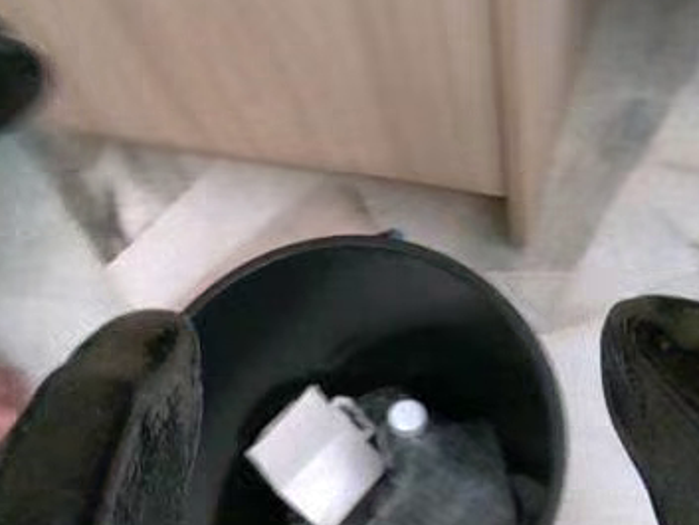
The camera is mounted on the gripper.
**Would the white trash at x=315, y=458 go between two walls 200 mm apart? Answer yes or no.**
yes

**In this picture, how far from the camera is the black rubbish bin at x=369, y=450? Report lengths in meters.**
0.63 m

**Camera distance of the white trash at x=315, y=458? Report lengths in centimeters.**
63 cm

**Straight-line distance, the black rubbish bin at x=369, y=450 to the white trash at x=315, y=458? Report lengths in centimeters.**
4 cm

